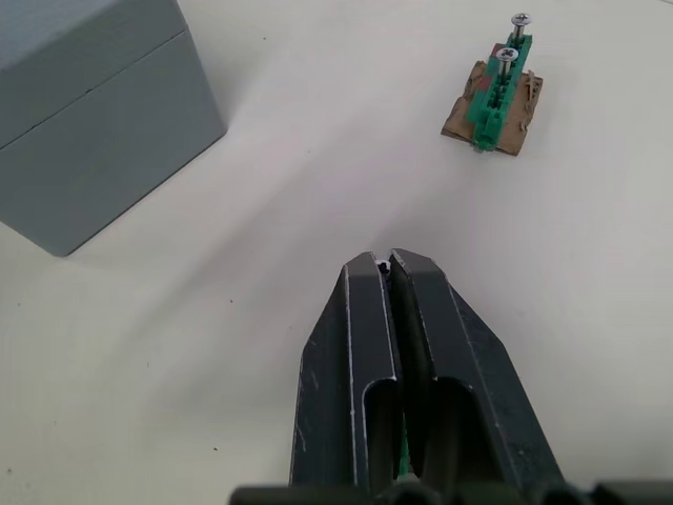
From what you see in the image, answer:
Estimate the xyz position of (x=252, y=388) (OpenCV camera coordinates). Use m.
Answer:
(-0.022, 0.033, 0.101)

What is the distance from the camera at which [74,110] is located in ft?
0.34

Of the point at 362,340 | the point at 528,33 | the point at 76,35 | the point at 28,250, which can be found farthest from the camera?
the point at 528,33

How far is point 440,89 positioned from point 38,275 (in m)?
0.14

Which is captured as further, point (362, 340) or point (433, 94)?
point (433, 94)

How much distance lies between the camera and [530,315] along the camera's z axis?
0.349 feet

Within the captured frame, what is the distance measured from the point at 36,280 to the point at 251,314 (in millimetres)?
66

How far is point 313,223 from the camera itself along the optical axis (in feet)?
0.41

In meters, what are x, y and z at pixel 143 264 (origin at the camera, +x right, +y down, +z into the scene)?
(-0.058, 0.004, 0.121)

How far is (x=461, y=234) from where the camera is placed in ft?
0.39

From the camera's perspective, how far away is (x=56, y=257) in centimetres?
12.5

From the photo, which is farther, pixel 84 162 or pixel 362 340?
pixel 84 162

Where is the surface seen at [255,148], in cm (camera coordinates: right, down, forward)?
(-2.9, -3.4, 13.9)

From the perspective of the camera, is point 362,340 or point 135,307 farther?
point 135,307

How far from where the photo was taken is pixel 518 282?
111mm

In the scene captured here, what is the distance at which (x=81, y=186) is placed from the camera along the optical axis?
0.391ft

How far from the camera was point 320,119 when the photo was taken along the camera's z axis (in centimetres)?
14.4

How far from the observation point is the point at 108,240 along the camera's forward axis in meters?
0.12

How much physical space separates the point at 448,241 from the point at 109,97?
10.0cm

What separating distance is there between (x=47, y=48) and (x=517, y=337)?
5.10 inches

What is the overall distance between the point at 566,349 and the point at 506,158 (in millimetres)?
62

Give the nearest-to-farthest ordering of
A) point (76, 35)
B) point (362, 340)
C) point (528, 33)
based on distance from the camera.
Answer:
point (362, 340), point (76, 35), point (528, 33)
